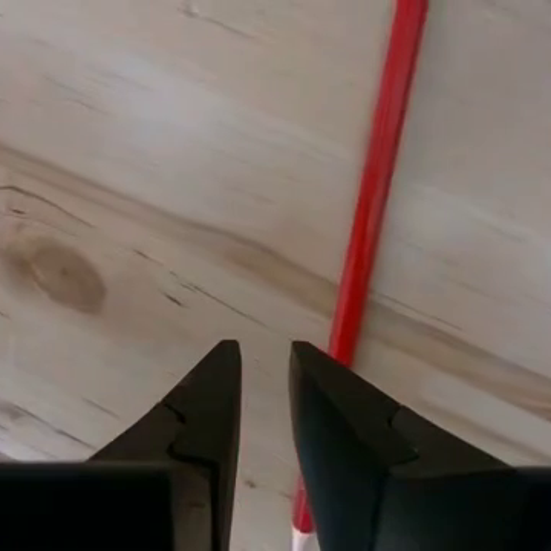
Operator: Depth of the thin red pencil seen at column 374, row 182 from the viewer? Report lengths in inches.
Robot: Maybe 5.1 inches.
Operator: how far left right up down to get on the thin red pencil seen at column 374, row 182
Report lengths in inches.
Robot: Slide 1.1 inches to the right and 1.4 inches up.
